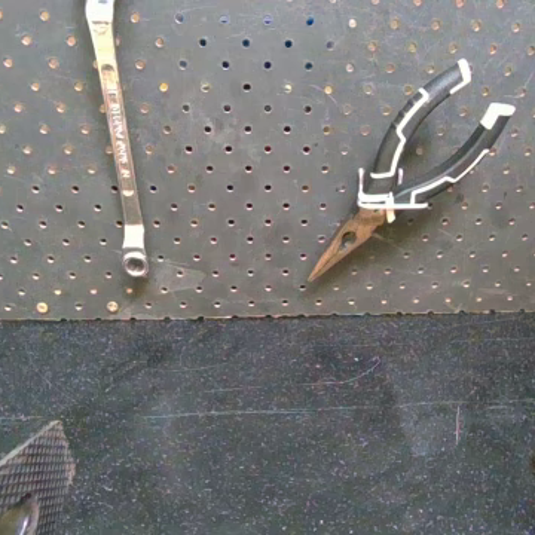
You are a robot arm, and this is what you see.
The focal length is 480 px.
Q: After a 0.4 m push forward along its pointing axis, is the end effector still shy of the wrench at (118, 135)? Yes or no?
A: No
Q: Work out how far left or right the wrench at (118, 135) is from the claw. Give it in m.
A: left 0.121
